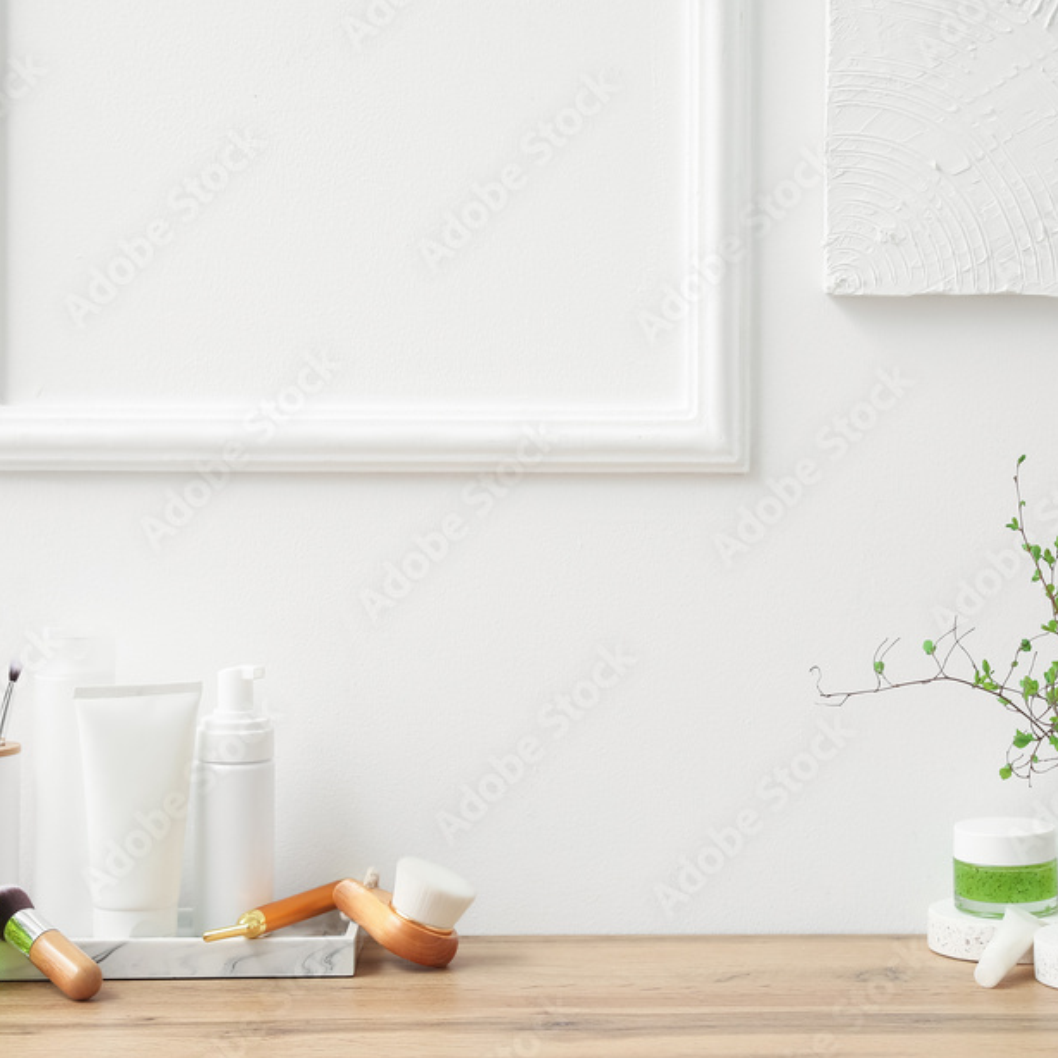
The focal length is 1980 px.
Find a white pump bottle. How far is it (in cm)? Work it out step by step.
Position in the image: (231, 803)
Endpoints: (224, 924), (238, 665)
Apparent size = sqrt((238 - 224)**2 + (924 - 665)**2) = 259 px
Actual size ~ 14.7 cm
Depth = focal length * actual size / apparent size = 1980 * 14.7 / 259 = 112.4 cm
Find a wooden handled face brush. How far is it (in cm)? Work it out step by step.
Position in the image: (376, 912)
Endpoints: (204, 936), (466, 908)
Apparent size = sqrt((466 - 204)**2 + (936 - 908)**2) = 263 px
Actual size ~ 14.7 cm
Depth = focal length * actual size / apparent size = 1980 * 14.7 / 263 = 110.7 cm
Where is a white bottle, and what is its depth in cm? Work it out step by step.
Position in the image: (59, 774)
Endpoints: (59, 629), (59, 926)
Apparent size = 926 - 629 = 297 px
Actual size ~ 16.9 cm
Depth = focal length * actual size / apparent size = 1980 * 16.9 / 297 = 112.7 cm
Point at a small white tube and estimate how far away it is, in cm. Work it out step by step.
Position in the image: (136, 802)
Endpoints: (133, 936), (136, 688)
Apparent size = sqrt((136 - 133)**2 + (936 - 688)**2) = 248 px
Actual size ~ 13.9 cm
Depth = focal length * actual size / apparent size = 1980 * 13.9 / 248 = 111.0 cm
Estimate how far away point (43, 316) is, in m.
1.197
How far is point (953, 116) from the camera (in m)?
1.200
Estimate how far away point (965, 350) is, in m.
1.211
